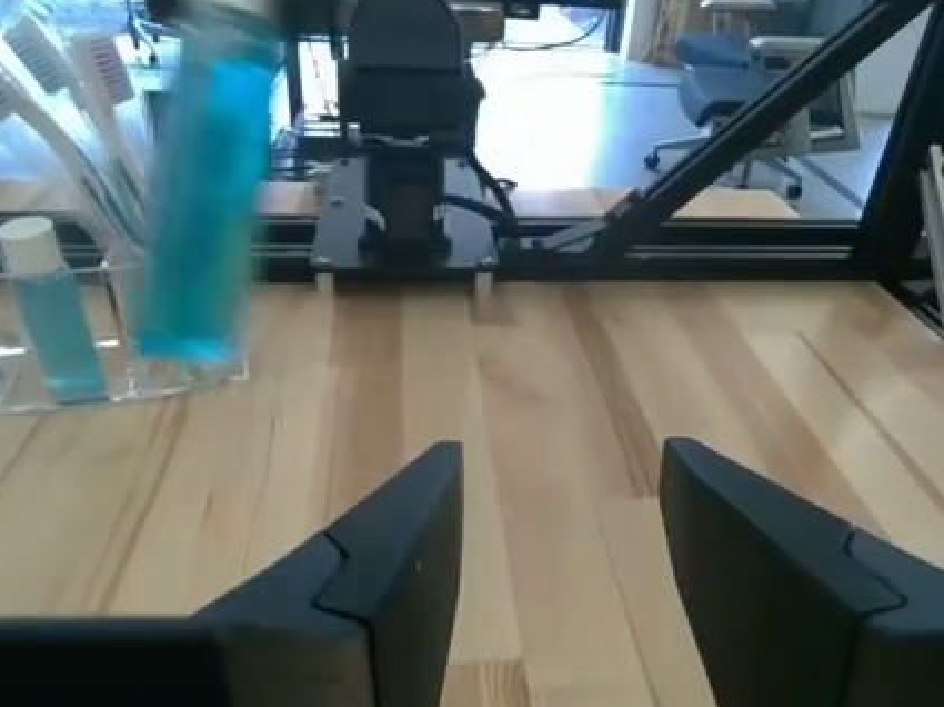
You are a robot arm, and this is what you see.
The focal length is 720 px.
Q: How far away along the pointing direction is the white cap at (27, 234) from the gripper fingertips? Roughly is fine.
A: 9in
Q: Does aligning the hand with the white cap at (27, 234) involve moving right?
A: No
